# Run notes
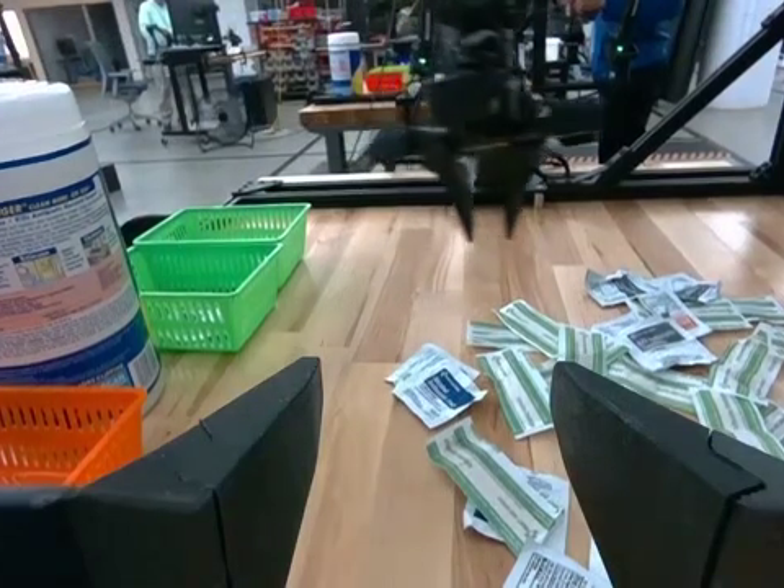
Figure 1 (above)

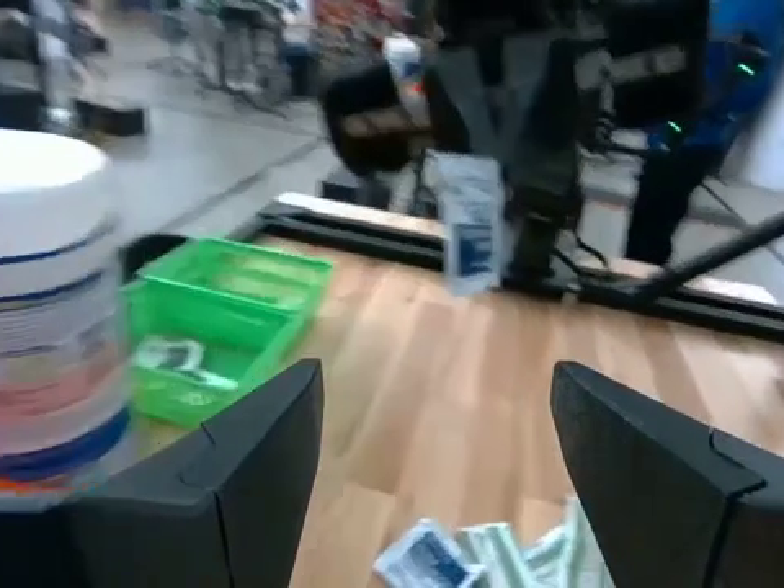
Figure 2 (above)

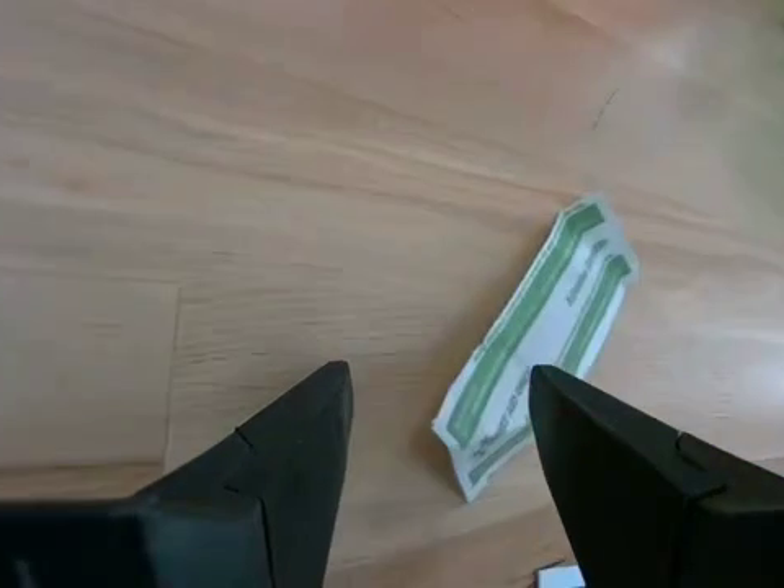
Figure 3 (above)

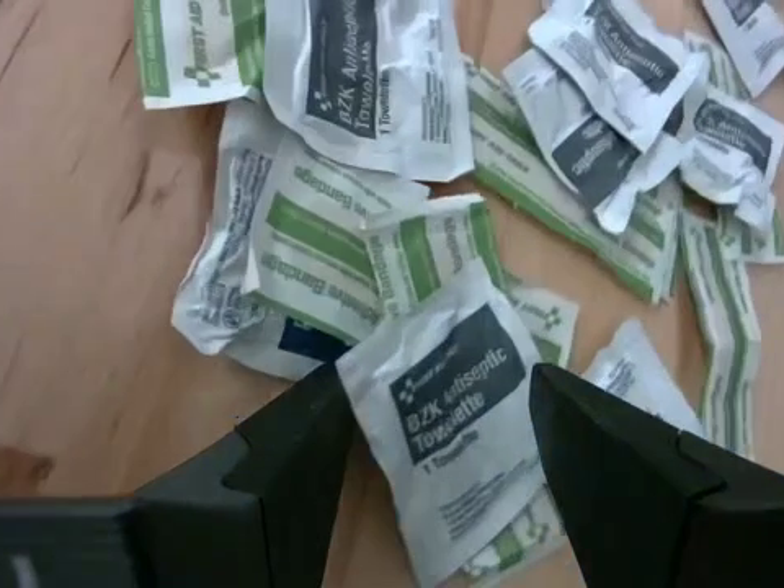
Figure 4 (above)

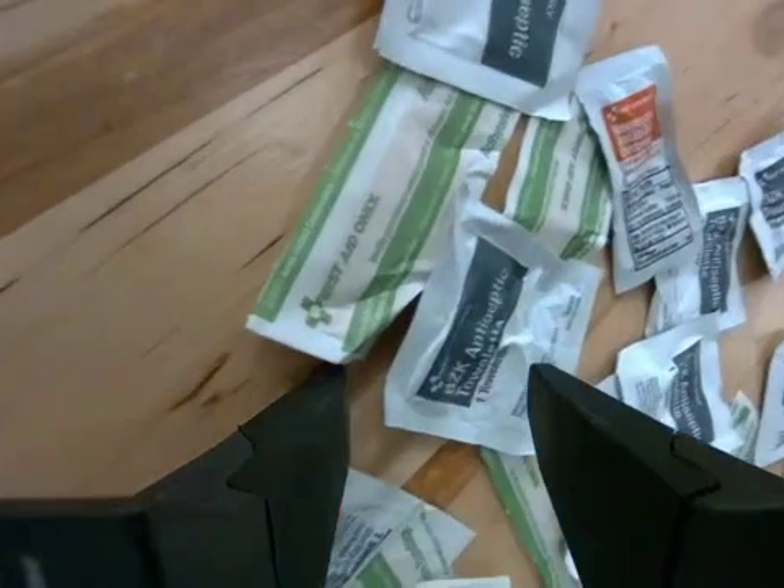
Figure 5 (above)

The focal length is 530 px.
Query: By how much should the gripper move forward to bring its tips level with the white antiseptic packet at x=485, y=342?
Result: 0.4 inches
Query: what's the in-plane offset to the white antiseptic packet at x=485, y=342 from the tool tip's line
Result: right: 0.4 inches, then up: 0.2 inches
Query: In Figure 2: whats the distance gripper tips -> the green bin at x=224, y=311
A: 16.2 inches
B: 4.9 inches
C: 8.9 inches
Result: A: 16.2 inches
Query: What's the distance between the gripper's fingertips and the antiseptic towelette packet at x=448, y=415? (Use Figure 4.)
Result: 0.3 inches
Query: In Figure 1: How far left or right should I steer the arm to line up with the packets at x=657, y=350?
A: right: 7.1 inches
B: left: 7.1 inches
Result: A: right: 7.1 inches
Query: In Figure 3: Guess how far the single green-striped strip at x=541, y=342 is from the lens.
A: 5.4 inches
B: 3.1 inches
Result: A: 5.4 inches
